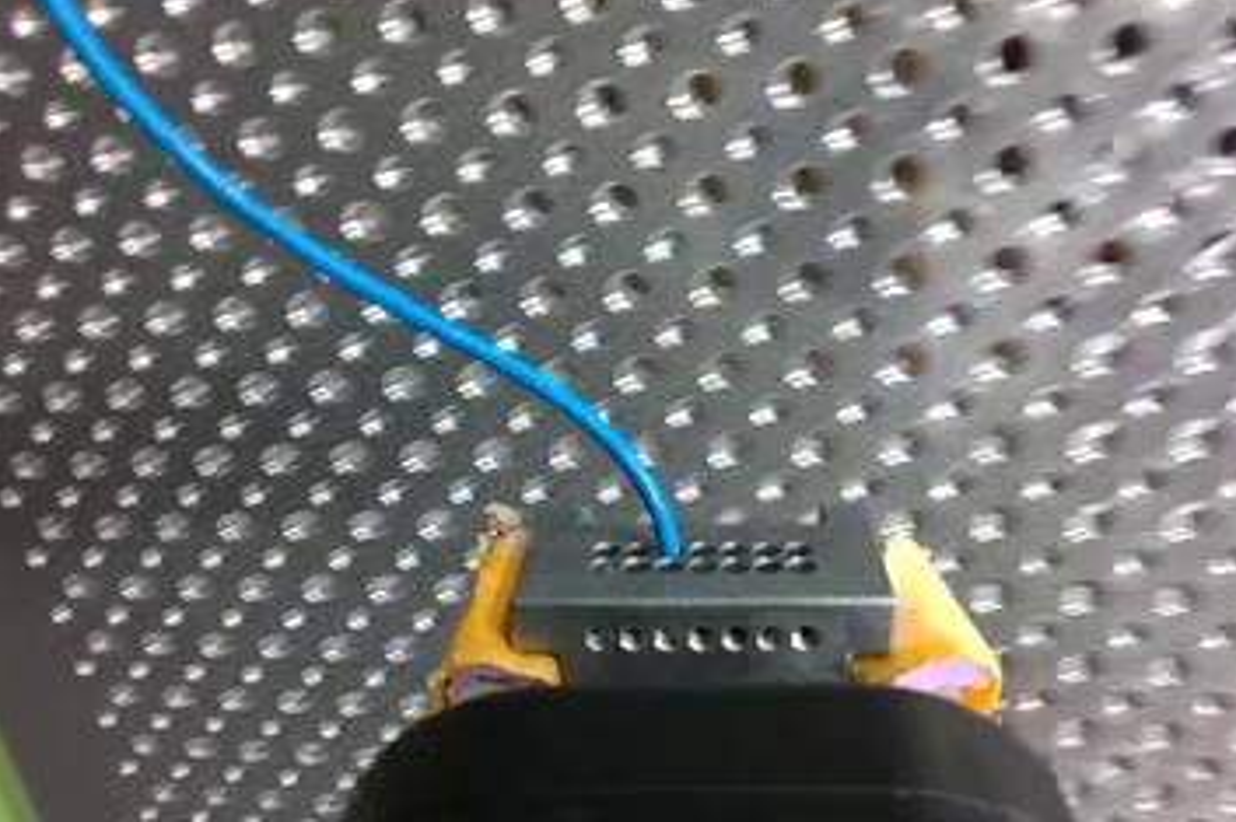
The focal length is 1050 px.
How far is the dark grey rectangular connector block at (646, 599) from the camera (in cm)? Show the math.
Physical size ~ 4.0 cm
Edges: (515, 601), (890, 597)
Size in the image = sqrt((890 - 515)**2 + (601 - 597)**2) = 375 px
Depth = focal length * physical size / size in the image = 1050 * 4.0 / 375 = 11.2 cm
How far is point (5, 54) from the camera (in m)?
0.24
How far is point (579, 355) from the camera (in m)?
0.24
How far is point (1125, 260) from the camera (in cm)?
21.1
